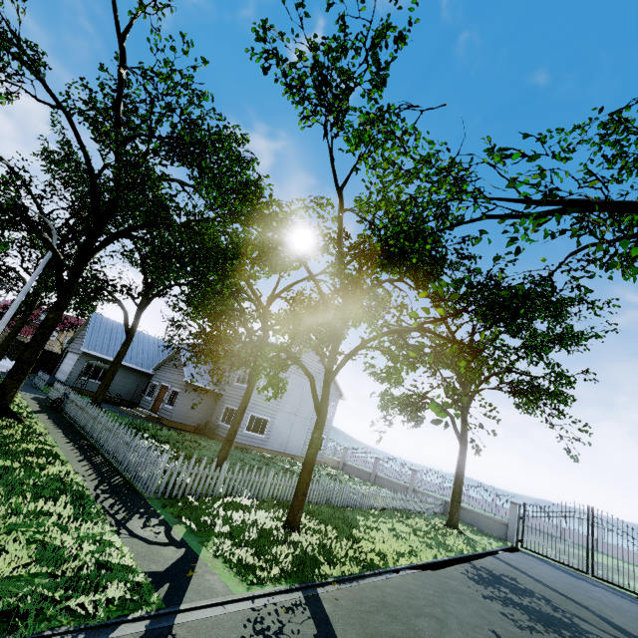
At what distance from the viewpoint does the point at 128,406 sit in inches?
1094

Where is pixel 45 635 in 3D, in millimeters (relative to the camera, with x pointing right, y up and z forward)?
(-2929, -3387, 3414)

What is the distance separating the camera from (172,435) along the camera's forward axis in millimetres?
18516

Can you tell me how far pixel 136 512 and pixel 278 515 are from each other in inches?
156

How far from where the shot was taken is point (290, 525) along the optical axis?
28.7 feet

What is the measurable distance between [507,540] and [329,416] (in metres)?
15.1

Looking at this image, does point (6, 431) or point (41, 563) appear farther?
point (6, 431)

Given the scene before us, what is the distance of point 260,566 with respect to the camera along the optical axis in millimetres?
6508

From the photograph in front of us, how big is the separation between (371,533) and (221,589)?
24.5 feet

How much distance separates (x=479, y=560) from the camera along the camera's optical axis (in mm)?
13195

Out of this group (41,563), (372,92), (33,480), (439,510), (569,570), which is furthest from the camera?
(439,510)

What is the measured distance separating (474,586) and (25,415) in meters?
17.2

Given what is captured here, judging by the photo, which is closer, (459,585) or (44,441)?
(459,585)

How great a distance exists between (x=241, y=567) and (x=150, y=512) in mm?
2667

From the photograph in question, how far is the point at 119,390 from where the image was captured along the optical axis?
2731 centimetres

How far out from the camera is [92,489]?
7574mm

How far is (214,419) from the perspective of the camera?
24250mm

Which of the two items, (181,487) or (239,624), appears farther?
(181,487)

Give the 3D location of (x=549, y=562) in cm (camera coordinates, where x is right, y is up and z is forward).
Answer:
(1290, -1362, 1783)

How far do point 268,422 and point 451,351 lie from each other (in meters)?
21.5

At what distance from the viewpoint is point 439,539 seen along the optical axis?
14.0 metres

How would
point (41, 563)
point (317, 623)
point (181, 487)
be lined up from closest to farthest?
point (41, 563) → point (317, 623) → point (181, 487)

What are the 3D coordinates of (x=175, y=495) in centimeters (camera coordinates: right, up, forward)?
(-401, -497, 895)
